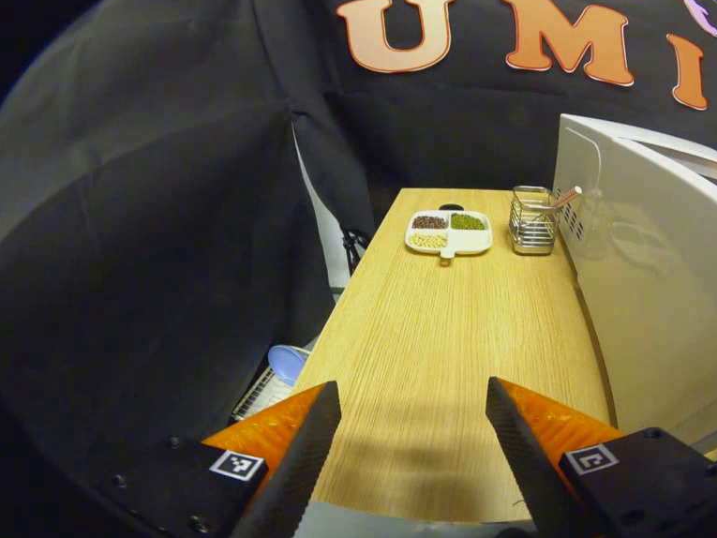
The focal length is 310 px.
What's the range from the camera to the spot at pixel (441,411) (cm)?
About 26.6cm
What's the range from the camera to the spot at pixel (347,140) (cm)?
About 89.3cm
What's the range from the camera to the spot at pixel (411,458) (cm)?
About 22.7cm
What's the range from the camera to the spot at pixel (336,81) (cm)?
About 72.4cm
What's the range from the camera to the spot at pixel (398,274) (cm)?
About 47.9cm
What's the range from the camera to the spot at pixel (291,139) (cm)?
About 80.8cm
